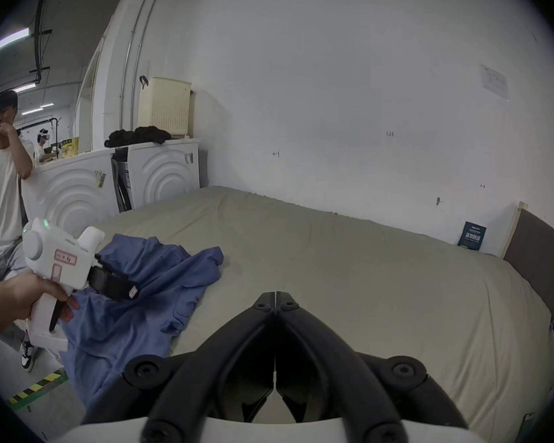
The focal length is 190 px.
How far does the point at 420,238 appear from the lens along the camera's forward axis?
76.4cm

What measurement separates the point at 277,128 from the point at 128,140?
97.8 centimetres

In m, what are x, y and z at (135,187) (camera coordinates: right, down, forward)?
(-0.841, -0.197, 0.891)

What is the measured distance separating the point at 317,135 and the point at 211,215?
72.3 centimetres

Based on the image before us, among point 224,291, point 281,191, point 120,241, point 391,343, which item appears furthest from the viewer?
point 281,191

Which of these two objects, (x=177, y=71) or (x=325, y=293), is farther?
(x=177, y=71)

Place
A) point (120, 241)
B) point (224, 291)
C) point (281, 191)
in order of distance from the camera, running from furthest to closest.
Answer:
point (281, 191), point (120, 241), point (224, 291)

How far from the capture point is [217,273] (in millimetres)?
456

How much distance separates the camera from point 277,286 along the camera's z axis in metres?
0.450

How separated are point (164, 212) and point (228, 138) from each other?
769 millimetres

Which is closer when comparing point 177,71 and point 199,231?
point 199,231

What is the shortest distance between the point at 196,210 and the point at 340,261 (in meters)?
0.672

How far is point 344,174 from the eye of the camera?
98.3 cm

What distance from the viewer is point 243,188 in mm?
1354

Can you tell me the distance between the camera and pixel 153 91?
36.45 inches

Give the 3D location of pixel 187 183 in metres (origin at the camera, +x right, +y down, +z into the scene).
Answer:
(-0.663, -0.274, 1.263)

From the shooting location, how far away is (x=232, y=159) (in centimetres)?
131.7

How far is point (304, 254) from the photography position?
0.592 m

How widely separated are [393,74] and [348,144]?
1.615ft

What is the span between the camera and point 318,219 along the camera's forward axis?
0.875 m

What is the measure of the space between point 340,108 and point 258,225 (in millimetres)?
769

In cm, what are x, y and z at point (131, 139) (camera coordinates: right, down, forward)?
(-90.8, -50.3, 86.3)

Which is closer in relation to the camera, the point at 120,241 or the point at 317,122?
the point at 120,241
